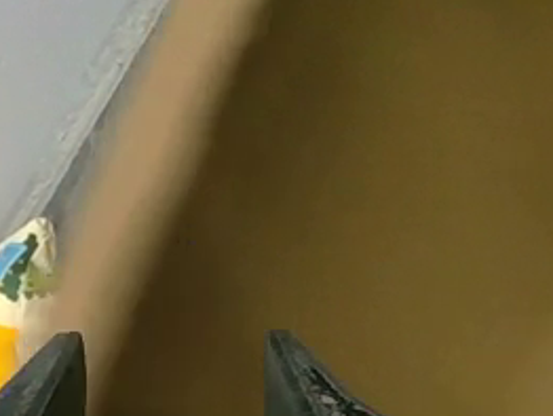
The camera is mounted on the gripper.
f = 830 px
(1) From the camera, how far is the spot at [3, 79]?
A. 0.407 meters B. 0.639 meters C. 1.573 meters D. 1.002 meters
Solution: B.
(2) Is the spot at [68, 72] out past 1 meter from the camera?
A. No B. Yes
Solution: A.
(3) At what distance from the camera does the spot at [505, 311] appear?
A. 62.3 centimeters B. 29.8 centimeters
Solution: B.
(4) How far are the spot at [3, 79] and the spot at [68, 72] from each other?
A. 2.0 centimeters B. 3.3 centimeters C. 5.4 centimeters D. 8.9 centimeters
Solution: C.
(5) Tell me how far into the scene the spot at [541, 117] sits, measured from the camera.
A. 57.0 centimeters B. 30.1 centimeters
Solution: B.
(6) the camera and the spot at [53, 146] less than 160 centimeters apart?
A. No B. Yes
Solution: B.
